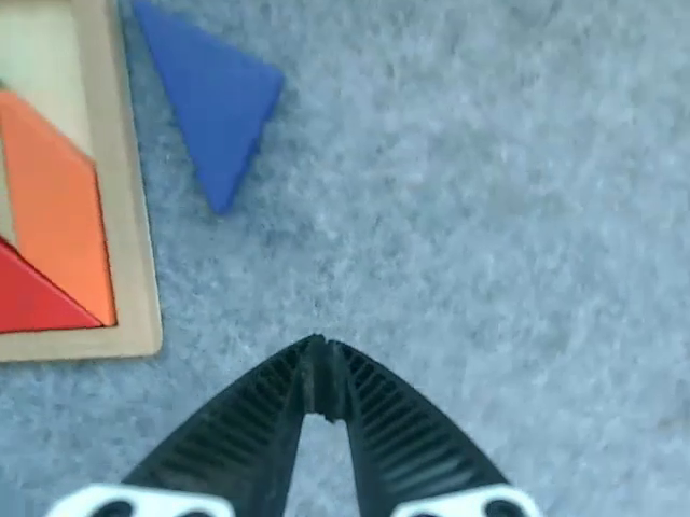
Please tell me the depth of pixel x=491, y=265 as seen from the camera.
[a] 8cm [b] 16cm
[b] 16cm
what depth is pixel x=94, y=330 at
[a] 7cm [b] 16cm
[b] 16cm
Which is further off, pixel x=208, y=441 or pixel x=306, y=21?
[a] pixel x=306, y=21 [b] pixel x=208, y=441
[a] pixel x=306, y=21
